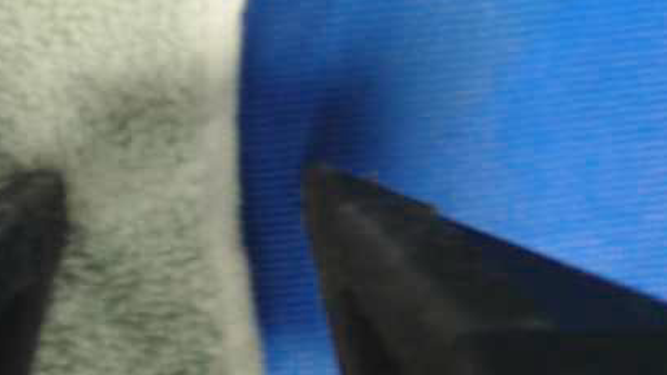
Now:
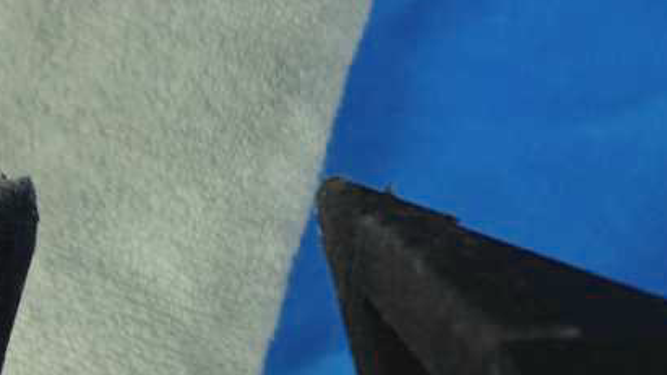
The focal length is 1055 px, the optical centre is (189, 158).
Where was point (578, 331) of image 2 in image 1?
on the gripper
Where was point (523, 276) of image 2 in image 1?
on the gripper
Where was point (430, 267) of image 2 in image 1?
on the gripper
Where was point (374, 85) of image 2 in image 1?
out of view
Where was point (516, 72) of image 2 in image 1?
out of view
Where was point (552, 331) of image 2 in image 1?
on the gripper
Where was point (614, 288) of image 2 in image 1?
on the gripper
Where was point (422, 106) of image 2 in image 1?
out of view
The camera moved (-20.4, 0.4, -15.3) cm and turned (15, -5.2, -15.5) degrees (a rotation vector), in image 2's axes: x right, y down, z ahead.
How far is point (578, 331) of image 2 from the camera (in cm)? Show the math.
Match in image 1: it moves with the camera, so can't triangulate
Estimated depth ≈ 9.1 cm
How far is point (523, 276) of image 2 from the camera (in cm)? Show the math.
Match in image 1: it moves with the camera, so can't triangulate
Estimated depth ≈ 10.6 cm
